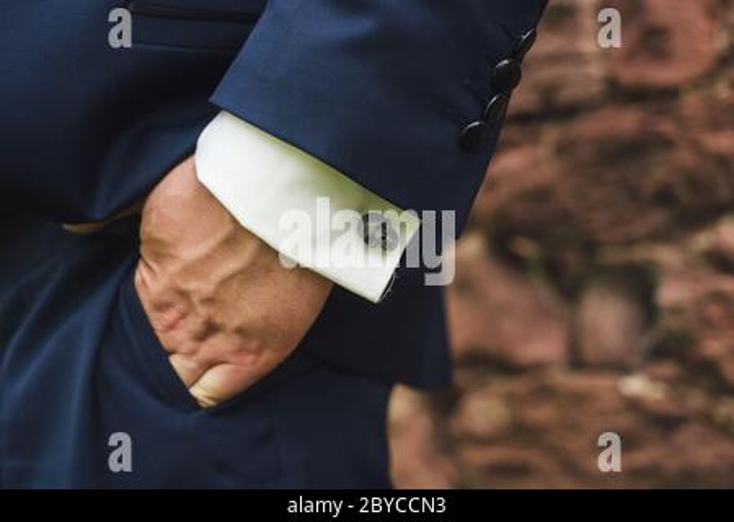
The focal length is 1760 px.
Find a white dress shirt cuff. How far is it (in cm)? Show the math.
Pixel: (302, 206)
Endpoints: (199, 137), (395, 268)
Span in the image = sqrt((395 - 199)^2 + (268 - 137)^2) = 236 px
Real span: about 10.3 cm
Distance from the camera = focal length * real span / span in the image = 1760 * 10.3 / 236 = 76.8 cm
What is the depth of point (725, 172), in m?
1.060
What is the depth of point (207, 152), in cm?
77.3
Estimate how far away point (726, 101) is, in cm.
105.0
